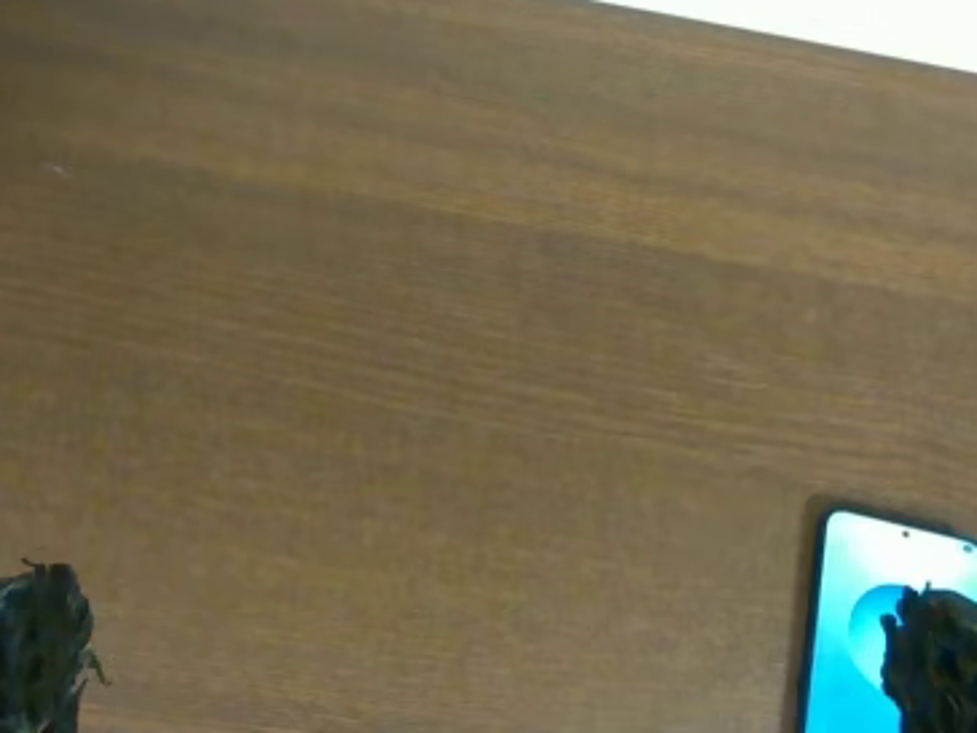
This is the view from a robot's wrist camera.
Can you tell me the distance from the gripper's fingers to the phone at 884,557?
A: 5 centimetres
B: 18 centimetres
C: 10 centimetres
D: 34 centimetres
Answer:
D
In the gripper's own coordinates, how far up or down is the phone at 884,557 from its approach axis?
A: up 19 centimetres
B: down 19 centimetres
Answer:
B
